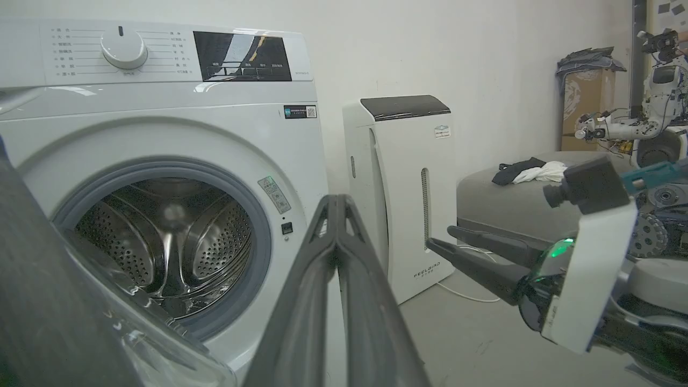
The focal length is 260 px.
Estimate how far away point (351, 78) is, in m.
1.027
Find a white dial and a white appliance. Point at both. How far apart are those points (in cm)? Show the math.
White dial: pixel (125, 51), depth ≈ 35.2 cm
White appliance: pixel (398, 127), depth ≈ 82.9 cm
Offset in the image plane ≈ 47.8 cm
Depth offset = 82.9 - 35.2 = 47.7 cm
Straight-line distance = √(offset in the image plane² + depth offset²) = √(47.8² + 47.7²) = 67.5 cm
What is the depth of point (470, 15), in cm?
127.3
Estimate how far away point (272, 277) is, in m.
0.529
